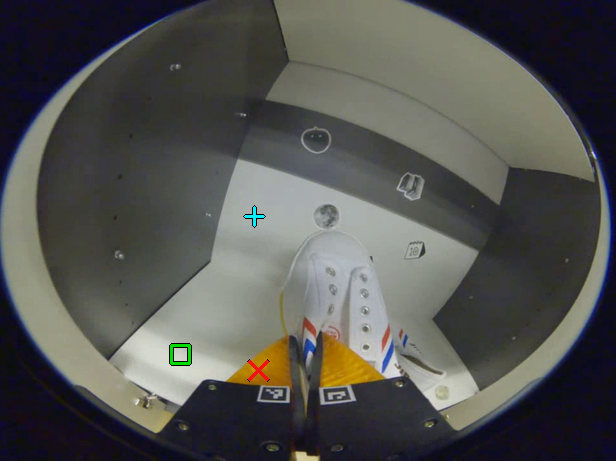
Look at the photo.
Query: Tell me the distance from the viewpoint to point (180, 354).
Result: About 6.0 inches.
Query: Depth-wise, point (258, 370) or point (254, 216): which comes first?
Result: Point (258, 370) is closest.
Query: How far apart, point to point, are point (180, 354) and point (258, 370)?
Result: The distance is about 6.3 inches.
